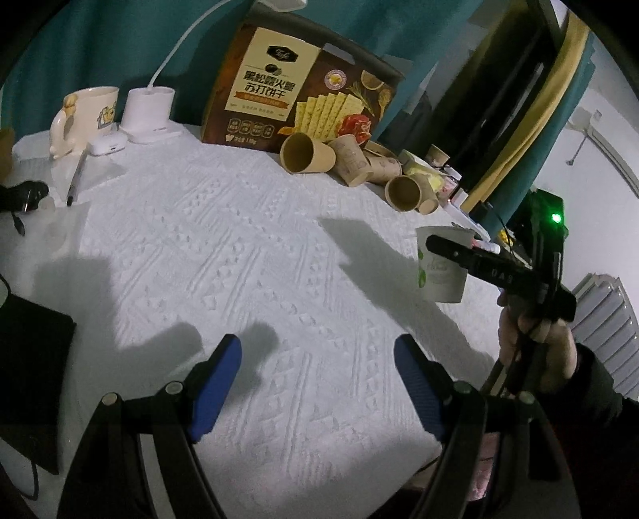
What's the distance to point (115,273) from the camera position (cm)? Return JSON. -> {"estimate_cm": 14.2}
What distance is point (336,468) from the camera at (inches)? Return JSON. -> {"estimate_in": 5.0}
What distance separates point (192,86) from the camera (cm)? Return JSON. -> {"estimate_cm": 33.1}
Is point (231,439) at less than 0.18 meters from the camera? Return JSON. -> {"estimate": true}
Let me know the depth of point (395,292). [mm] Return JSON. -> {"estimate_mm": 284}
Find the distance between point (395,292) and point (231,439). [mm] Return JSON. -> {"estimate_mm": 235}
